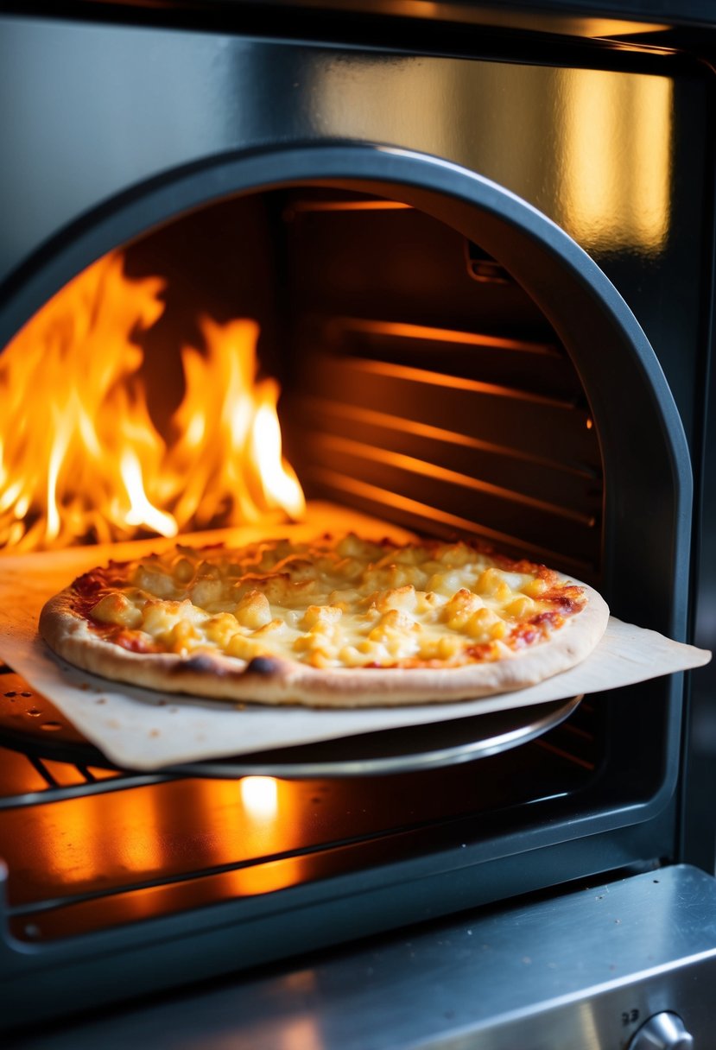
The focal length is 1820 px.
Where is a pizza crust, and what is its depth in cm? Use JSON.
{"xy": [325, 679], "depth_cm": 90.4}
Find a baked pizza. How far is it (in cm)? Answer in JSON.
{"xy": [326, 623], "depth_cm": 99.7}
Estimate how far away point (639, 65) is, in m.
0.983
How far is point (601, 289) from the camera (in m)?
0.957
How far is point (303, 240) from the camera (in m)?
1.349
